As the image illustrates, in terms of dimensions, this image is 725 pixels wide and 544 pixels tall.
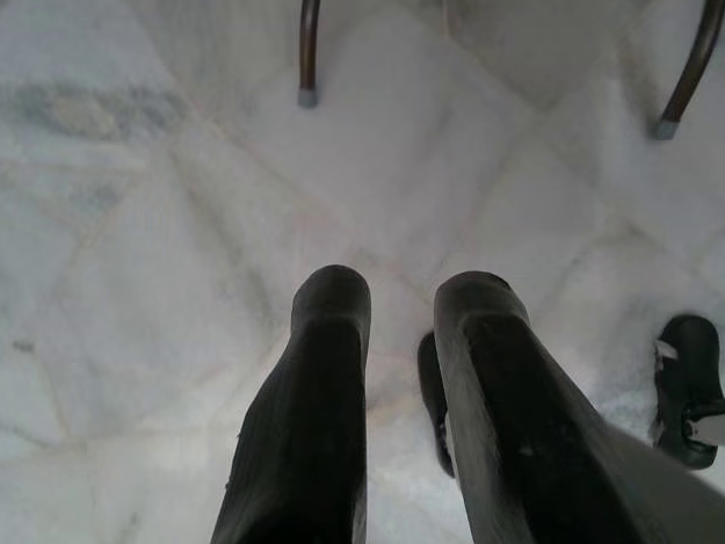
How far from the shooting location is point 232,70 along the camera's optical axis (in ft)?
2.06

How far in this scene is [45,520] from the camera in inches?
26.52

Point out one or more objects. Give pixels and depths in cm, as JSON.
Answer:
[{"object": "pale marble floor", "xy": [145, 223], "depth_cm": 64.5}]

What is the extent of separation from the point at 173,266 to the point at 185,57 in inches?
11.13

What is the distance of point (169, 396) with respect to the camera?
0.65 m

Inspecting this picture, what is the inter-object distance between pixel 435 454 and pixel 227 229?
1.325ft

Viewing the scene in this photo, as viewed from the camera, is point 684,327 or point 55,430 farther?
point 55,430

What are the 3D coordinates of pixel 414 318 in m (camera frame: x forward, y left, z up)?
(0.612, -0.067, -0.060)

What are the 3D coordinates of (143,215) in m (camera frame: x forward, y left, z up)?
(0.645, 0.300, 0.078)

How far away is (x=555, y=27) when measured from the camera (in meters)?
0.59

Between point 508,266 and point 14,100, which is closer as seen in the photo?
point 508,266

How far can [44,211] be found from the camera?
662 millimetres

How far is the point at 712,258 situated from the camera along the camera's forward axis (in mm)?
579

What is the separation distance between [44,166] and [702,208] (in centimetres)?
87.7

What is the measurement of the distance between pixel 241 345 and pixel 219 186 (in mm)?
215

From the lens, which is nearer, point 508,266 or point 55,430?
point 508,266

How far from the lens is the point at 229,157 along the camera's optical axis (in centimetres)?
63.0

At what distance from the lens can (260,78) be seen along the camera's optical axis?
0.62 meters
